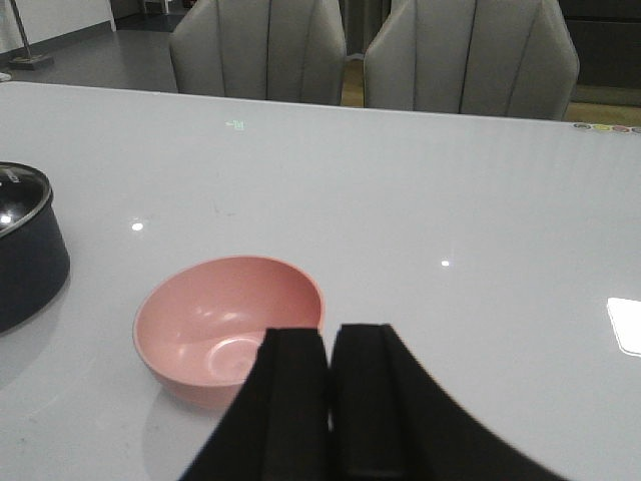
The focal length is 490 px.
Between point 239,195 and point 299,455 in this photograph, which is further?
point 239,195

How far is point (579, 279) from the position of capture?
18.59 inches

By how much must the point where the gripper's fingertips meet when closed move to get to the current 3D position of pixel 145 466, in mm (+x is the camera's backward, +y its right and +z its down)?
(-202, -113, 120)

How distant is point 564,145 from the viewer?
0.72 meters

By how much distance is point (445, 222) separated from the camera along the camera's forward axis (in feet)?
1.82

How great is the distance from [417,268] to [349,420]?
42.0cm

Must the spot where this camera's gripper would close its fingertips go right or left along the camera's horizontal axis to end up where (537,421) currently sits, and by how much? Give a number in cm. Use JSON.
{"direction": "right", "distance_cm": 14.9}

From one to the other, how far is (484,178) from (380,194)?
5.67 inches

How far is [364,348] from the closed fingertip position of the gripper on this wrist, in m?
0.02

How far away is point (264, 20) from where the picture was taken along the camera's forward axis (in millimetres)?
1274

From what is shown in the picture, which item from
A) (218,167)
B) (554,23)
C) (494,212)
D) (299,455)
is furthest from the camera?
(554,23)

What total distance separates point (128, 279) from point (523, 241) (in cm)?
40.4

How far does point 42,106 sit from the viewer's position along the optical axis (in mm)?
883

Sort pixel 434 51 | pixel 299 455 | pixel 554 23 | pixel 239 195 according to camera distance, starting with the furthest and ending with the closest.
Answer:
1. pixel 434 51
2. pixel 554 23
3. pixel 239 195
4. pixel 299 455

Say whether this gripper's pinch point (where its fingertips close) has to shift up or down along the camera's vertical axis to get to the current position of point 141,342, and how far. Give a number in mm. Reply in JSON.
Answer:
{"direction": "down", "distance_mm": 44}

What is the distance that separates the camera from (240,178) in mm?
648

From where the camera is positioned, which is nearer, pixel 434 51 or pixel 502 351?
pixel 502 351

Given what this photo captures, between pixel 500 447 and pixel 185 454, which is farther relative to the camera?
pixel 185 454

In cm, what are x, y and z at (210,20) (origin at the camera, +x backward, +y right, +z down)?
(-125.5, -27.0, -52.6)

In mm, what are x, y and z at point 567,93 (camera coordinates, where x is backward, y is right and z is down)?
(-1011, 507, -274)

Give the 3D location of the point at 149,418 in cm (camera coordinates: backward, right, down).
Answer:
(-34.7, -11.7, 13.2)

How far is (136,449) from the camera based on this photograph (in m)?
0.33

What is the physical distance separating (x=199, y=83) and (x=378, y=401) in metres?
1.31

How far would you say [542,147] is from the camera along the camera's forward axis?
0.72 m

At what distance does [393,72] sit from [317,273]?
2.585 ft

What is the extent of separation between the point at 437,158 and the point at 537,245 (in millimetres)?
219

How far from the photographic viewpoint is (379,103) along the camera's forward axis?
1.16m
